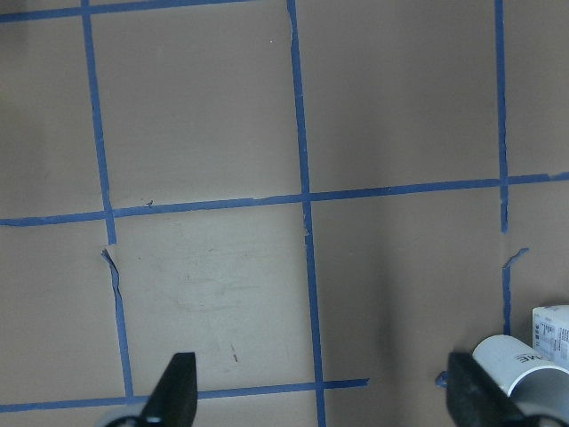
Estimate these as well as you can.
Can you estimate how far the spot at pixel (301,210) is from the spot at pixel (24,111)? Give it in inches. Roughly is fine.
14
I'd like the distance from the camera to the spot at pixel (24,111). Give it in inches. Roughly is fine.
19
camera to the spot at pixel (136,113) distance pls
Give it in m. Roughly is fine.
0.49
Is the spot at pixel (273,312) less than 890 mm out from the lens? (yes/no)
Yes.
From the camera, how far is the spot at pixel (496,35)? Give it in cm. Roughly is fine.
49
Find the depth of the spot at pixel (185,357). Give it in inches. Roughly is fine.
6
